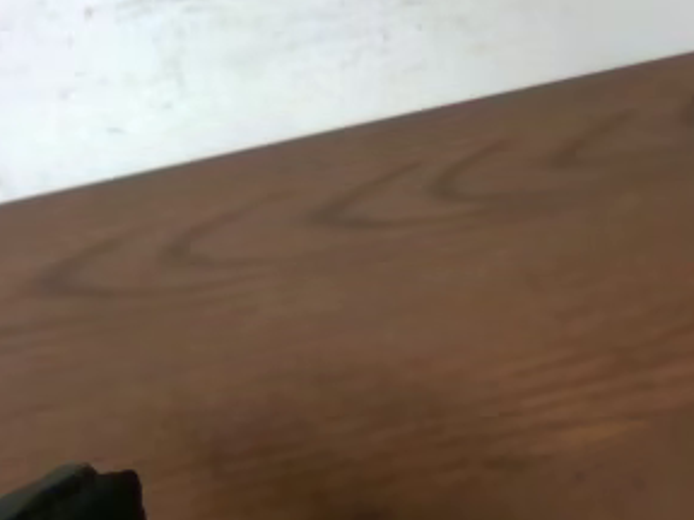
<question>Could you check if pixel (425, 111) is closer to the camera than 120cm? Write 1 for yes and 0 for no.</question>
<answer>1</answer>
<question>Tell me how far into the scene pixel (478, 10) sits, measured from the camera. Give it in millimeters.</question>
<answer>~632mm</answer>
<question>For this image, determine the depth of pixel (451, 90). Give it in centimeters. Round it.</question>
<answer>~68cm</answer>
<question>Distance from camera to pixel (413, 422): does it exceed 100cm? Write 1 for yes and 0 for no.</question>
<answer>0</answer>
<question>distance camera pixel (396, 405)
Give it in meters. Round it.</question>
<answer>~0.49m</answer>
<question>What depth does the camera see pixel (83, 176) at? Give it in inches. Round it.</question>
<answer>~26in</answer>
